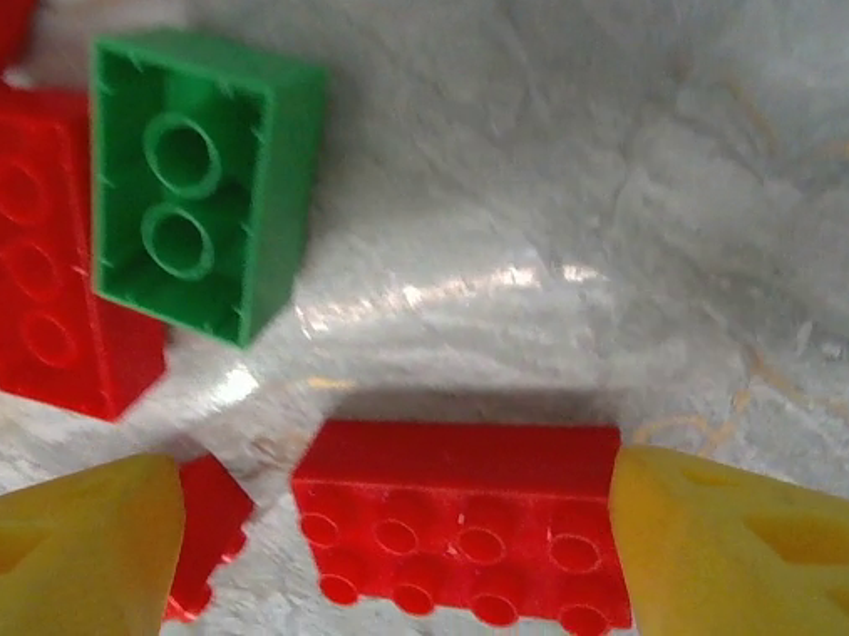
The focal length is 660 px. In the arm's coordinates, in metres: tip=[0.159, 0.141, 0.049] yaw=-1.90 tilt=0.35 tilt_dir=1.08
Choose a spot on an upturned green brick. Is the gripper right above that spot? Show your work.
Upturned green brick: at (200, 203)
Going straight down, the gripper lands at: (464, 343)
Gap right in the picture ≈ -0.041 m
Gap up in the picture ≈ 0.031 m
Picture right, in the arm's axes = (cos(yaw), sin(yaw)) = (cos(-1.90), sin(-1.90)) = (-0.323, -0.946)
Picture up, in the arm's axes = (-sin(yaw), cos(yaw)) = (0.946, -0.323)
Move = gap right × picture right + gap up × picture up = -0.041 × (-0.323, -0.946) + 0.031 × (0.946, -0.323) = (0.043, 0.029) m
Target = tip + move = (0.159, 0.141) + (0.043, 0.029) = (0.202, 0.170) m
Length of the move = √(0.043² + 0.029²) = 0.052 m
Lined up (within 0.02 m)? 0.052 ≥ 0.02, so no
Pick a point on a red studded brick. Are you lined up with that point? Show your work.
Red studded brick: at (466, 519)
Going straight down, the gripper lands at: (464, 343)
Gap right in the picture ≈ 0.006 m
Gap up in the picture ≈ -0.023 m
Picture right, in the arm's axes = (cos(yaw), sin(yaw)) = (cos(-1.90), sin(-1.90)) = (-0.323, -0.946)
Picture up, in the arm's axes = (-sin(yaw), cos(yaw)) = (0.946, -0.323)
Move = gap right × picture right + gap up × picture up = 0.006 × (-0.323, -0.946) + (-0.023) × (0.946, -0.323) = (-0.024, 0.002) m
Target = tip + move = (0.159, 0.141) + (-0.024, 0.002) = (0.135, 0.143) m
Length of the move = √((-0.024)² + 0.002²) = 0.024 m
Lined up (within 0.02 m)? 0.024 ≥ 0.02, so no
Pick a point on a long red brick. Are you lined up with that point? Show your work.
Long red brick: at (37, 251)
Going straight down, the gripper lands at: (464, 343)
Gap right in the picture ≈ -0.079 m
Gap up in the picture ≈ 0.020 m
Picture right, in the arm's axes = (cos(yaw), sin(yaw)) = (cos(-1.90), sin(-1.90)) = (-0.323, -0.946)
Picture up, in the arm's axes = (-sin(yaw), cos(yaw)) = (0.946, -0.323)
Move = gap right × picture right + gap up × picture up = -0.079 × (-0.323, -0.946) + 0.020 × (0.946, -0.323) = (0.044, 0.068) m
Target = tip + move = (0.159, 0.141) + (0.044, 0.068) = (0.203, 0.209) m
Length of the move = √(0.044² + 0.068²) = 0.081 m
Lined up (within 0.02 m)? 0.081 ≥ 0.02, so no
